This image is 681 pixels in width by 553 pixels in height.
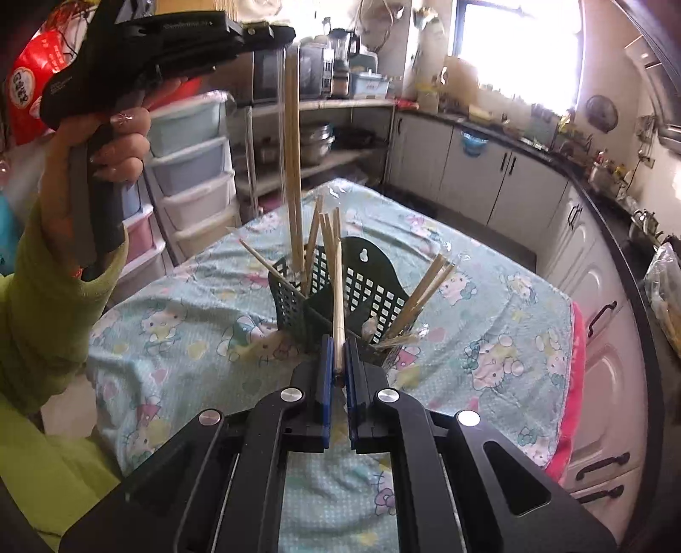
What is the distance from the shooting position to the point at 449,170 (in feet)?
5.07

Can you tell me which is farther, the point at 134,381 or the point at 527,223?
the point at 527,223

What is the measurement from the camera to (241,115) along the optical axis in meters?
0.81

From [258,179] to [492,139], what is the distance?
1.38 metres

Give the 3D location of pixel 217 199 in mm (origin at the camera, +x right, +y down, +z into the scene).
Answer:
(-486, -323, 941)

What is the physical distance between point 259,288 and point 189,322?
139 mm

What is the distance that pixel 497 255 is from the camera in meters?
0.56

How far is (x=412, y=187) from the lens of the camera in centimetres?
181.8

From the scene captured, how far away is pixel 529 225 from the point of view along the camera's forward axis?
1357 mm

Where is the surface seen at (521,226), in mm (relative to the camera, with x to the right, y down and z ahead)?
(1222, -355, 1403)

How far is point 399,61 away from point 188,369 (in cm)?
223.9

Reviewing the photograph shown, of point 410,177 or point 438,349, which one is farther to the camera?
point 410,177

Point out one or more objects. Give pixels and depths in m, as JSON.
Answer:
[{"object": "basket", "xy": [360, 272], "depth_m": 0.314}, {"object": "table", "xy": [489, 306], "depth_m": 0.434}]

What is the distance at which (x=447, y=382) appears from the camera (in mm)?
325

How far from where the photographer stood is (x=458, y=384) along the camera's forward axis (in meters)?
0.32

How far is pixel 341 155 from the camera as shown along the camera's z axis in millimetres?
1422

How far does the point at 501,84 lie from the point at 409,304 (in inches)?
88.60

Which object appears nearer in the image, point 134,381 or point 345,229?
point 134,381
